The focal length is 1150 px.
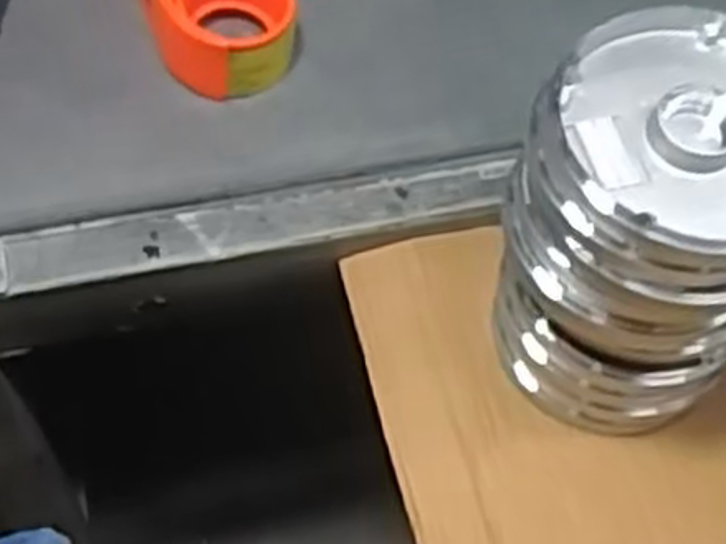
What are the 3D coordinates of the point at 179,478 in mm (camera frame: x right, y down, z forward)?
(-224, 251, 1373)

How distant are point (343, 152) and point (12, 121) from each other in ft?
0.74

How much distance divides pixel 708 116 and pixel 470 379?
9.21 inches

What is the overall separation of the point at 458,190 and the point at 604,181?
0.694ft

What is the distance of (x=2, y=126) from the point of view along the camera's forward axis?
0.77 meters

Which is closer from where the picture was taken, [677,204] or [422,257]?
[677,204]

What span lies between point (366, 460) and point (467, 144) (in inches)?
25.40

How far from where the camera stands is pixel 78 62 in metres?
0.80

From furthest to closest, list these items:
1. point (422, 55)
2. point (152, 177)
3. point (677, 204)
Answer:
point (422, 55), point (152, 177), point (677, 204)

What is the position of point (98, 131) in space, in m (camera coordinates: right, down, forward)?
(-0.181, -0.096, 0.773)

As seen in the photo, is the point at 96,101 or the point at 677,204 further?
the point at 96,101

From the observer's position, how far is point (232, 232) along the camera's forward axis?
2.423ft

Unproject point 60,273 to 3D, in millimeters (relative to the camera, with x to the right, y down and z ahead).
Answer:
(-192, 1, 714)

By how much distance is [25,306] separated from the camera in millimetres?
719

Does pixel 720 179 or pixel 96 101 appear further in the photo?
pixel 96 101

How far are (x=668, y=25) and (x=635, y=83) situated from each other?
0.124 feet

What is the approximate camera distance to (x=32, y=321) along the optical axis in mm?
743

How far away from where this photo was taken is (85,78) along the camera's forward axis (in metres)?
0.79

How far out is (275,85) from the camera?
2.624ft

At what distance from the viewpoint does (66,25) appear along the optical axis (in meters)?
0.81

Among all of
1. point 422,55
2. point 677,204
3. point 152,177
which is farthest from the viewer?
point 422,55

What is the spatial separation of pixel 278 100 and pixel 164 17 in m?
0.10

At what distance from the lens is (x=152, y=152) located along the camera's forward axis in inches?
30.44
